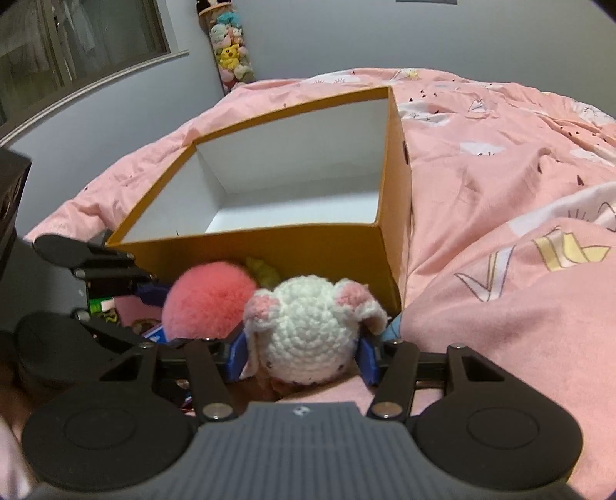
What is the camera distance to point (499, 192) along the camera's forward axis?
23.7 centimetres

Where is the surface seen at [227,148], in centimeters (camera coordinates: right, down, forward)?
(-11.1, -16.3, 39.5)

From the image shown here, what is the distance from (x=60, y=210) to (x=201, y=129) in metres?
0.41

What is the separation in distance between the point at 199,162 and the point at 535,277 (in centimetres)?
44.2

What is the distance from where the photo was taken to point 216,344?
100mm

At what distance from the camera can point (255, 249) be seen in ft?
0.62

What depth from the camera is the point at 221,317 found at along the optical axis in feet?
0.50

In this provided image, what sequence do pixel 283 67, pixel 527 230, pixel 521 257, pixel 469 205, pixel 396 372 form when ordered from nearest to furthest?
pixel 396 372, pixel 521 257, pixel 527 230, pixel 469 205, pixel 283 67

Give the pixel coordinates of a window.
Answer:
(77, 46)

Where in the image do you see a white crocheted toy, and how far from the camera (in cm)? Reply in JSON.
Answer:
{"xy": [308, 339], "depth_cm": 10.9}

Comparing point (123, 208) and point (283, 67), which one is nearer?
point (123, 208)

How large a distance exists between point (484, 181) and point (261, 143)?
0.29 meters

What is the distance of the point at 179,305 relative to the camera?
15.5 centimetres

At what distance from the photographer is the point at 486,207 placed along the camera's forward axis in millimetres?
235

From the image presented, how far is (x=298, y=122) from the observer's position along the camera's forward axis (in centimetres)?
33.2

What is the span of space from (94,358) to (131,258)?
0.11 meters

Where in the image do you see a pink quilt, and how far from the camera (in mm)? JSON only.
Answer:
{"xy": [501, 269], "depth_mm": 125}

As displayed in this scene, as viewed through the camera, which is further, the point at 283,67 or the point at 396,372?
the point at 283,67

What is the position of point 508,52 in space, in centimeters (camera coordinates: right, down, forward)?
(142.0, -143.1, 121.4)

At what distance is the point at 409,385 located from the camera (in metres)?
0.07
